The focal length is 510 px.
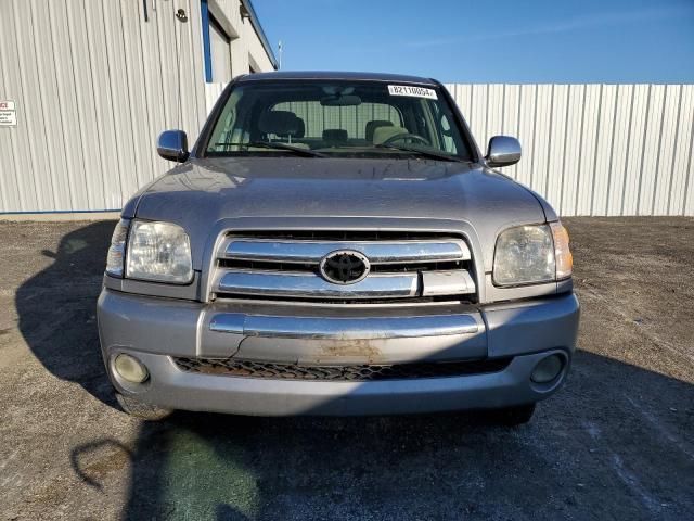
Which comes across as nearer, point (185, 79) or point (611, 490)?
point (611, 490)

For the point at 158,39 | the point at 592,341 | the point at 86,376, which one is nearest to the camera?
the point at 86,376

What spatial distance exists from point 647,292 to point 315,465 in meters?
4.19

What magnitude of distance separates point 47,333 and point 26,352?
0.34 m

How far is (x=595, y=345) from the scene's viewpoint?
3650 millimetres

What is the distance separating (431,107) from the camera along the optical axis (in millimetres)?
3502

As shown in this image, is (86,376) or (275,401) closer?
(275,401)

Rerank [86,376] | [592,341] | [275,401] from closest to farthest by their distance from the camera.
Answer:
1. [275,401]
2. [86,376]
3. [592,341]

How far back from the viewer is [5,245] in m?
6.87

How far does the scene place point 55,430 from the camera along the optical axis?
2467 millimetres

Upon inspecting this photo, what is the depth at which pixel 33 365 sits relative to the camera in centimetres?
320

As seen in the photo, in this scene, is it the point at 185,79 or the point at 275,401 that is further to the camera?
the point at 185,79

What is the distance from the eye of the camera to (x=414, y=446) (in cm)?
237

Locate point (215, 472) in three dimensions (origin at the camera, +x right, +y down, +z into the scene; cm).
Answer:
(-55, 89, 215)

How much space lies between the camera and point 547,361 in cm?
206

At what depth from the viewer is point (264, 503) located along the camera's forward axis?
77.6 inches

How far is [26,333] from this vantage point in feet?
12.3

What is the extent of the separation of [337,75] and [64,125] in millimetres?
6580

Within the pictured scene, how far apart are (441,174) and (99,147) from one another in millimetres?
7603

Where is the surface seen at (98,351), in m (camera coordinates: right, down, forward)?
(-1.66, 0.60, 3.41)

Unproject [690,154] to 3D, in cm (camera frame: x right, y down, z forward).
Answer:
(638, -196, 949)

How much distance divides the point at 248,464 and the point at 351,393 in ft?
2.27

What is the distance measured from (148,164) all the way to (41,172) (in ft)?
5.67
